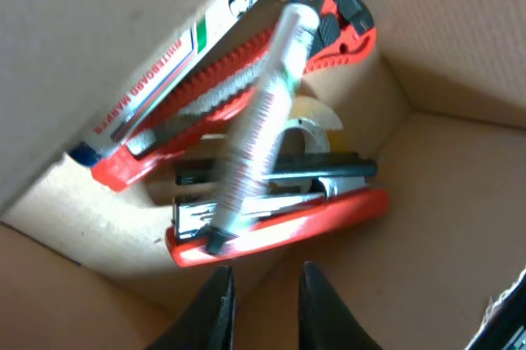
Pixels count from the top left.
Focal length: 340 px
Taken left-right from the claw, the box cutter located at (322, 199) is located 3 cm to the right.
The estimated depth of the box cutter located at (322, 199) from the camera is 15 cm.
